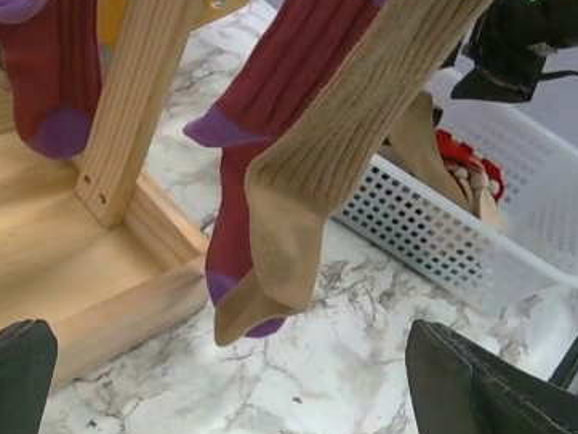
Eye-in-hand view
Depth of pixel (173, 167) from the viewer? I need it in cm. 58.8
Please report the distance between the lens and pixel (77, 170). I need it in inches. 20.6
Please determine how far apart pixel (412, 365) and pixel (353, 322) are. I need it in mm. 402
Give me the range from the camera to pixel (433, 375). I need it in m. 0.131
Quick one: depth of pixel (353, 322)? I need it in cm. 54.4
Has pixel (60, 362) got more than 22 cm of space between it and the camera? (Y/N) Y
